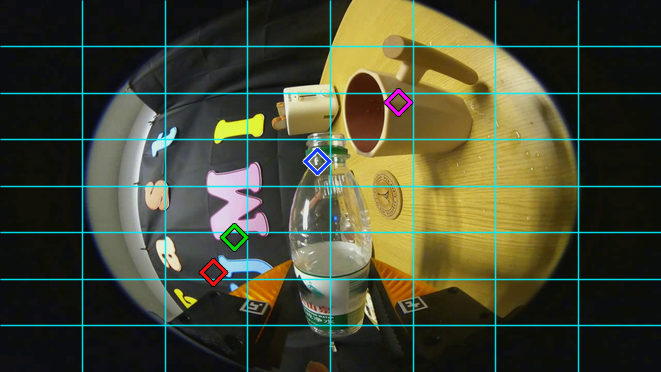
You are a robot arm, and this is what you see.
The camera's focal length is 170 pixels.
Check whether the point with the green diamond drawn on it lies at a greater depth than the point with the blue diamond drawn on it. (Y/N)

Y

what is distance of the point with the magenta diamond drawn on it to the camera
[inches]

about 3 in

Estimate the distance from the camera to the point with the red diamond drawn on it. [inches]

about 22 in

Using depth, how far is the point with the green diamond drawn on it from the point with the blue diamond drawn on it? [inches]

about 28 in

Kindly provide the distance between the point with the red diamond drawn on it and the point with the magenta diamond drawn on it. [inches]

about 37 in

